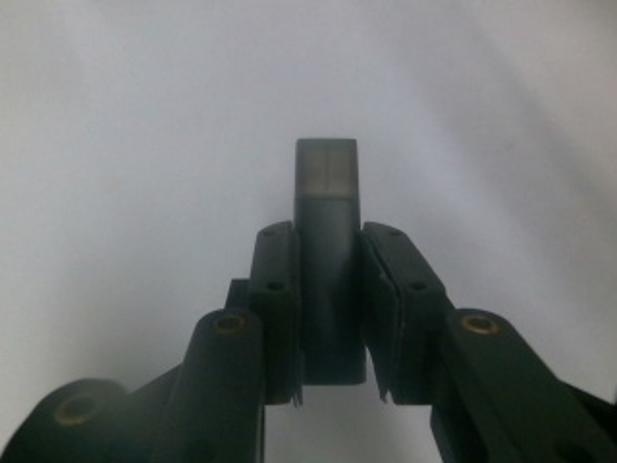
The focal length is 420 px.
Input: What's the depth to the small dark block near (326,261)?
(A) 44.5 cm
(B) 10.1 cm
(C) 16.6 cm
(D) 27.1 cm
Output: (B) 10.1 cm
Input: What's the depth to point (64,118)?
(A) 18.5 cm
(B) 37.2 cm
Output: (A) 18.5 cm
Input: What's the depth to point (122,344)?
(A) 14.8 cm
(B) 30.1 cm
Output: (A) 14.8 cm
Input: What's the depth to point (405,176)?
(A) 1.7 cm
(B) 7.7 cm
(C) 16.1 cm
(D) 3.6 cm
Output: (C) 16.1 cm
Input: What's the depth to point (211,280)?
(A) 31.0 cm
(B) 15.3 cm
Output: (B) 15.3 cm
Input: What's the depth to point (58,247)?
(A) 73.1 cm
(B) 34.6 cm
(C) 154.6 cm
(D) 16.3 cm
Output: (D) 16.3 cm
Input: Point (434,83) — depth?
(A) 17.4 cm
(B) 9.1 cm
(C) 33.0 cm
Output: (A) 17.4 cm
